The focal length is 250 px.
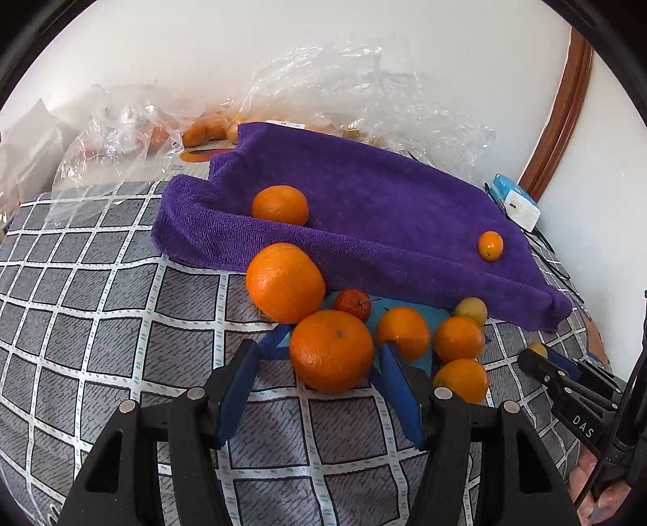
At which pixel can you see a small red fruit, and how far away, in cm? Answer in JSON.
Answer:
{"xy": [353, 304], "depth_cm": 13.5}

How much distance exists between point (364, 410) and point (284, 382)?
0.142 ft

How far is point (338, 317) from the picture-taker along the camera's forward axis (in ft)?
0.38

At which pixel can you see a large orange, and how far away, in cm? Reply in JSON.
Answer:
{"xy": [330, 356], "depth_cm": 10.3}

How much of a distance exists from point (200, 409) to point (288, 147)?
274 millimetres

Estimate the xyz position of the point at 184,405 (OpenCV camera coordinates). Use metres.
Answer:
(-0.043, 0.040, 0.064)

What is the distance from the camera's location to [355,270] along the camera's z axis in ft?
0.48

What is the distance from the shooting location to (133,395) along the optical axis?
8.5 centimetres

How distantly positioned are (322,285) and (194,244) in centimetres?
8.3

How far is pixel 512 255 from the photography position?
236mm

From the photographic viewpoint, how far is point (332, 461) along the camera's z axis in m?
0.09

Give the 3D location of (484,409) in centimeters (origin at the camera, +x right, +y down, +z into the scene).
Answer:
(5.6, 4.3, 6.2)

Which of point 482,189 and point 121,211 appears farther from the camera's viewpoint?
point 482,189

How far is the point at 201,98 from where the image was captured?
292 mm

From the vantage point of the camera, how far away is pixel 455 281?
0.15 meters

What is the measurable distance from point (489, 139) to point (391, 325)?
0.39 m

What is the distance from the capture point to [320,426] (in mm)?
102

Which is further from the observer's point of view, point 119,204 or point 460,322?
point 119,204

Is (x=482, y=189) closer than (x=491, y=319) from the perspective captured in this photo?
No
